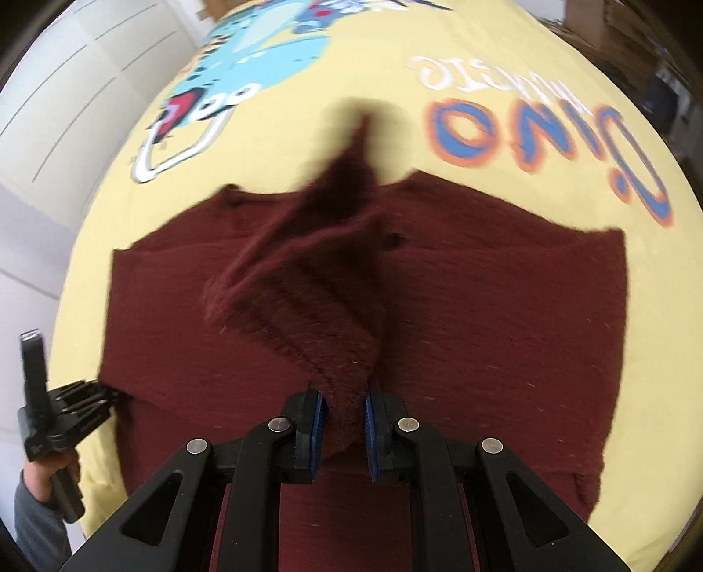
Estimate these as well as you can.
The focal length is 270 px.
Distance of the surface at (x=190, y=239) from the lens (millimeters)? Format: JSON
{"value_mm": 227}
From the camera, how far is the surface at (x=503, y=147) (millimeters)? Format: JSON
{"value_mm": 194}
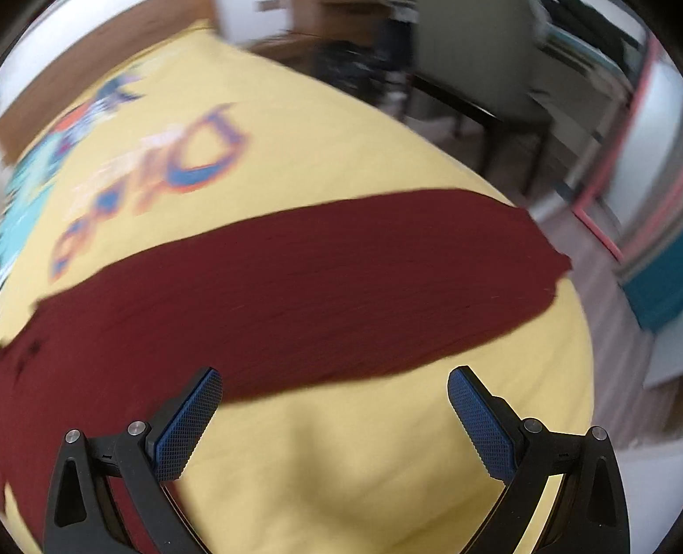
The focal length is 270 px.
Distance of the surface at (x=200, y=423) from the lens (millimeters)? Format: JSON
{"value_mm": 79}
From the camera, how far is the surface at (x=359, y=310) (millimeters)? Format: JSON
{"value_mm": 193}
